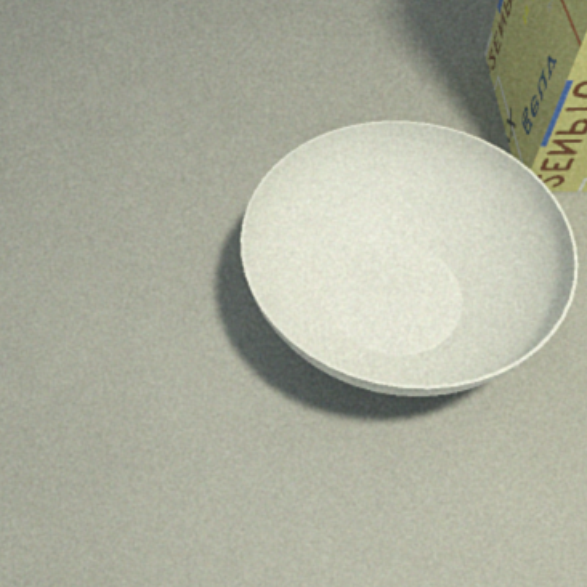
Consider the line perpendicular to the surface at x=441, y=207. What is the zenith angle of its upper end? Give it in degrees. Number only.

43

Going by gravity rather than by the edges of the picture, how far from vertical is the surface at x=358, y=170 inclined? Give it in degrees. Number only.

36

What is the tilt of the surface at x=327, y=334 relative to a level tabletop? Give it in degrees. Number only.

37

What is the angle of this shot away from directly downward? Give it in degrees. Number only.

32

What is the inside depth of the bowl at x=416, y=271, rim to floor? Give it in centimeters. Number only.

4.4

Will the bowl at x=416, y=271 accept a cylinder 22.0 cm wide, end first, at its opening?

no

